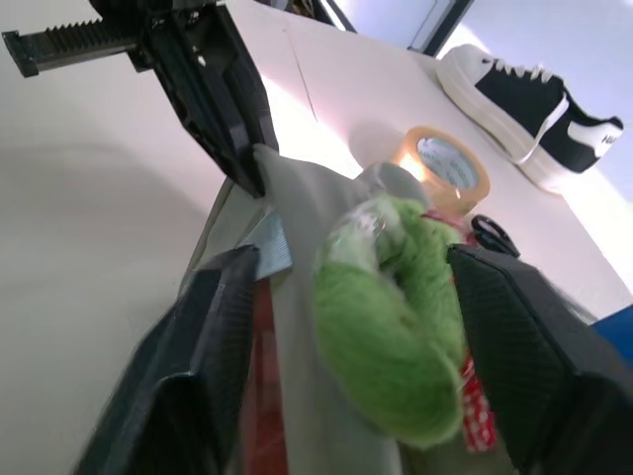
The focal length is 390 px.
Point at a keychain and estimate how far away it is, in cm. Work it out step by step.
Position in the image: (494, 236)
Edge pixels: (471, 222), (519, 254)
Apparent size = √((519 - 471)² + (254 - 222)²) = 58 px
True size ≈ 6.3 cm
Depth = focal length · true size / apparent size = 390 · 6.3 / 58 = 42.4 cm
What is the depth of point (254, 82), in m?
0.159
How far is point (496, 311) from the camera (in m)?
0.075
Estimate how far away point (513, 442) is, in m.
0.070
